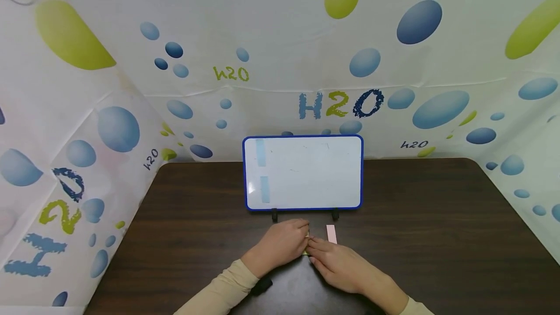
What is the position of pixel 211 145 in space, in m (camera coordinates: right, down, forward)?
(-0.216, -0.035, 0.608)

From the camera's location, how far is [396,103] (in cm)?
49.7

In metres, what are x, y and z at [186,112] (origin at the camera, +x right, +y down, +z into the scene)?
(-0.237, -0.117, 0.499)

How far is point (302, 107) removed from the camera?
0.495m

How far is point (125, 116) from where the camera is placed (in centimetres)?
52.4

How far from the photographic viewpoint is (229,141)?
59.4 cm

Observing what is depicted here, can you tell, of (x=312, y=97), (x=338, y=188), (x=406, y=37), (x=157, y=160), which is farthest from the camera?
(x=157, y=160)

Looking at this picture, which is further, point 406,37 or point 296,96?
point 296,96

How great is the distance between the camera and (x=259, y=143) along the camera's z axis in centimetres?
51.7

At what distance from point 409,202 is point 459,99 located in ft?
0.997

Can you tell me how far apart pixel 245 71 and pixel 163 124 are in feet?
0.995

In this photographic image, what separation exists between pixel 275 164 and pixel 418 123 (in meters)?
0.391

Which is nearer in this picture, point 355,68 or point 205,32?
point 205,32

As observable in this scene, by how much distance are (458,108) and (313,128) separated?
353 mm

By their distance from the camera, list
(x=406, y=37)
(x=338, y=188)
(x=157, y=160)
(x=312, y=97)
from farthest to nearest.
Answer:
1. (x=157, y=160)
2. (x=338, y=188)
3. (x=312, y=97)
4. (x=406, y=37)

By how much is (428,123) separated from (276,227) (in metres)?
0.484

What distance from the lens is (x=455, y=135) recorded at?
64.2cm

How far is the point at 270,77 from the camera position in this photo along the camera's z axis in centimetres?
44.0

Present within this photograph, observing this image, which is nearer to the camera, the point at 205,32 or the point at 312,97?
the point at 205,32

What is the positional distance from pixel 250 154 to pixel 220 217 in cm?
20.3

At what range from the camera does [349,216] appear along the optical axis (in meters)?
0.545

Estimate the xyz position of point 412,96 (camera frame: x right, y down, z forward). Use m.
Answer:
(0.290, -0.154, 0.481)

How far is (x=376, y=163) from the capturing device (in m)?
0.649
